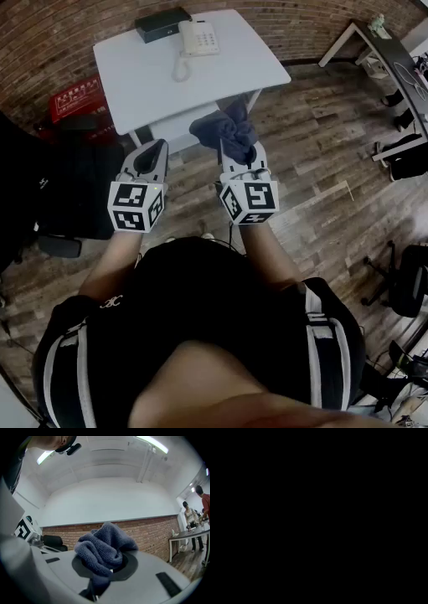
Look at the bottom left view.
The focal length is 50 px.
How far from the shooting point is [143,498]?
42.70 inches

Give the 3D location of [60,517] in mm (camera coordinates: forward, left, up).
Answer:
(1026, 1193, 52)

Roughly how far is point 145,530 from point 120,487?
1325 millimetres

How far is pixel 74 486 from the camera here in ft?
4.75

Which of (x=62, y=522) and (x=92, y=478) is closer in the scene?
(x=62, y=522)

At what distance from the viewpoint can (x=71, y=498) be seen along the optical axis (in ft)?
4.04

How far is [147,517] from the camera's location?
926 mm

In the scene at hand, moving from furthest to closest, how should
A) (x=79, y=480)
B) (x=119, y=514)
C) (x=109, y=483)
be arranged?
(x=79, y=480), (x=109, y=483), (x=119, y=514)

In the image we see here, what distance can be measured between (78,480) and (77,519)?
5.530ft

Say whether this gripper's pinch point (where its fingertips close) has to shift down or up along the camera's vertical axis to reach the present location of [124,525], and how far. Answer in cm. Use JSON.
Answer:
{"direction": "down", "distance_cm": 7.8}

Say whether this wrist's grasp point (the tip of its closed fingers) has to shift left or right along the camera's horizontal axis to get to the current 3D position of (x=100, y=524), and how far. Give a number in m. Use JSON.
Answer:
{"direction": "left", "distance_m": 0.106}

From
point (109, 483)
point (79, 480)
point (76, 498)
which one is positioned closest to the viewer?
point (76, 498)

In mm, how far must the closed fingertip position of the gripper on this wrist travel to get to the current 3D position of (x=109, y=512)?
891

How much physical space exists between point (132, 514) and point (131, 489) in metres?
0.83

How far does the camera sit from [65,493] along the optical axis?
137.2 centimetres

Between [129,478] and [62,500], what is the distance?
2506mm

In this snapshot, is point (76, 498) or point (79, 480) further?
point (79, 480)

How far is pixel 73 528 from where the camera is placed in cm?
104.7

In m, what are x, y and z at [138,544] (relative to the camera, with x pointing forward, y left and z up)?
(0.848, -0.653, -0.495)

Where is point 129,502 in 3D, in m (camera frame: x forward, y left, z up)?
(1.047, -0.536, 0.410)

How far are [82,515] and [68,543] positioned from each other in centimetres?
74.5

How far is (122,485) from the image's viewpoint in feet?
4.22

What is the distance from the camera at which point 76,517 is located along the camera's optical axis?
0.99 meters

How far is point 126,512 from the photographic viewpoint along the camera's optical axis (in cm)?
95.5

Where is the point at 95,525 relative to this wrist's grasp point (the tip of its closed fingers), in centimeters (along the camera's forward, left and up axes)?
(93.6, 21.1, -7.3)

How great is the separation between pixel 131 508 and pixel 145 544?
831 millimetres

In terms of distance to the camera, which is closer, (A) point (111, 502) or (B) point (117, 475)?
(A) point (111, 502)
